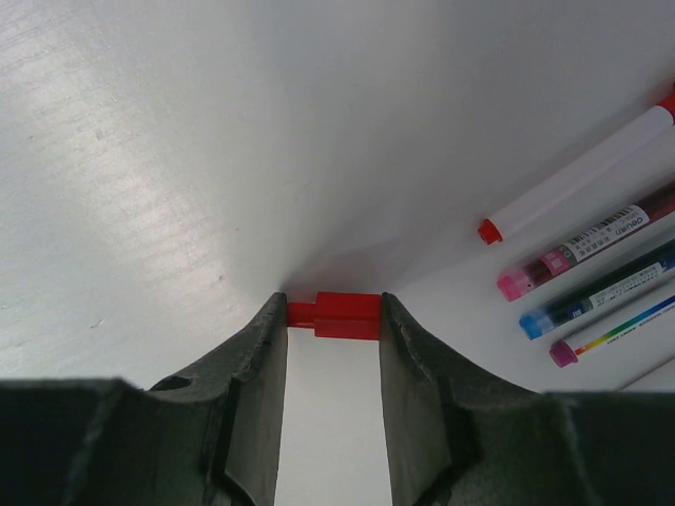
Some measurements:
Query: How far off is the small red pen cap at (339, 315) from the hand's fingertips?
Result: 14 millimeters.
